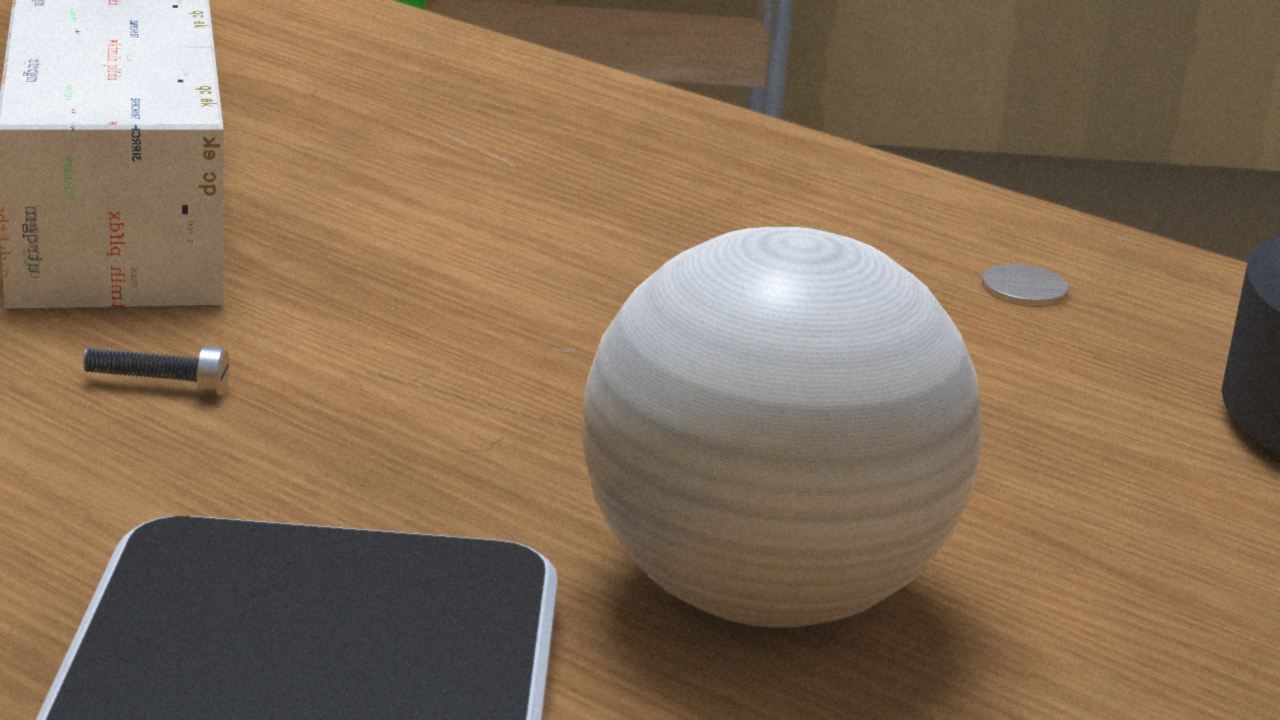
The distance between the lens and the ball at pixel x=782, y=426 is 34 centimetres.
Looking at the spot at x=1021, y=585 and the coin at pixel x=1025, y=285, the camera sits closer to the spot at x=1021, y=585.
The estimated distance from the bolt at pixel x=165, y=366 to the ball at pixel x=782, y=426 is 15 centimetres.
Seen from the camera, the spot at x=777, y=469 lies at a depth of 34 centimetres.
Comparing how far the bolt at pixel x=165, y=366 and the spot at x=461, y=144 are from the camera, the farther is the spot at x=461, y=144.
